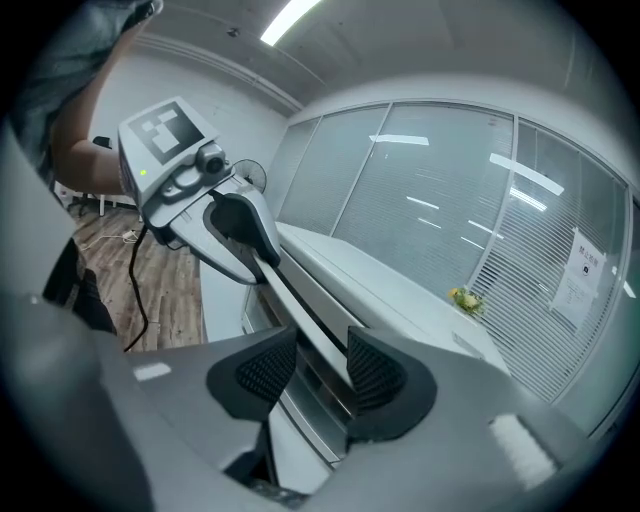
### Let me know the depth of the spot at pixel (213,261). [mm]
It's 115 mm away.

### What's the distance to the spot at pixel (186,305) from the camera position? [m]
I'd estimate 0.973 m.

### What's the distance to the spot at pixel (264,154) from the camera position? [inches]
Maybe 101.0 in.

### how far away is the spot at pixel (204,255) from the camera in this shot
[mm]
Roughly 111 mm from the viewpoint.

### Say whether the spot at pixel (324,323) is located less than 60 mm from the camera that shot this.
no

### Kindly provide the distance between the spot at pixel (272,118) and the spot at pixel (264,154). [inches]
I'd say 30.5 in.

